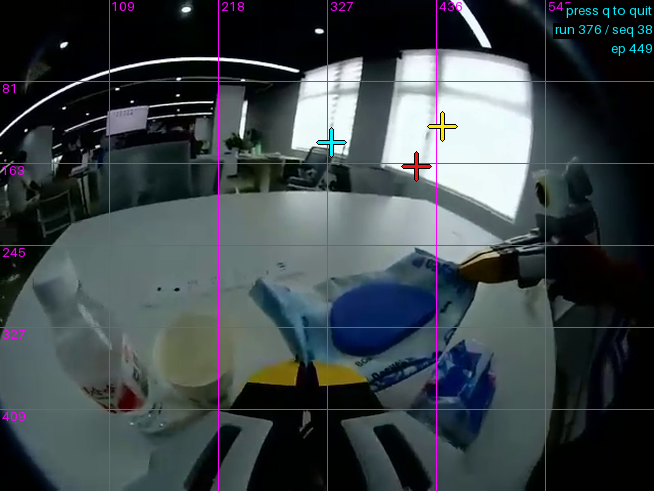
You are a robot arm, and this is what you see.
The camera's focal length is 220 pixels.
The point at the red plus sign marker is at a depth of 220.0 cm.
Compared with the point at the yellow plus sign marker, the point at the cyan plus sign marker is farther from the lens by 147.2 cm.
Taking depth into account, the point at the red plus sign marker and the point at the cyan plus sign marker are 162.2 cm apart.
